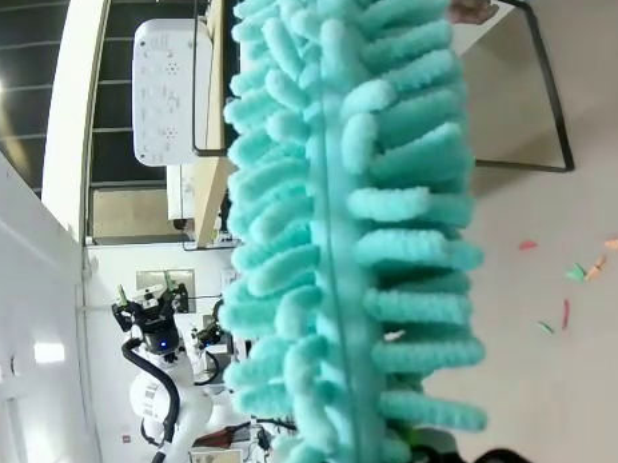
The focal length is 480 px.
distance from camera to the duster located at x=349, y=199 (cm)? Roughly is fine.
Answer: 11 cm
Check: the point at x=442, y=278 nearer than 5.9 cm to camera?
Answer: no
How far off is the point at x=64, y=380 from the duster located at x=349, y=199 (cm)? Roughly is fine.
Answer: 534 cm
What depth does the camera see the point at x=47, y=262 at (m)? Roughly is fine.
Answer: 4.41 m
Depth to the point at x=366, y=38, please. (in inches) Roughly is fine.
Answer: 5 in
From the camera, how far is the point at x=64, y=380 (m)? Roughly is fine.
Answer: 4.49 m
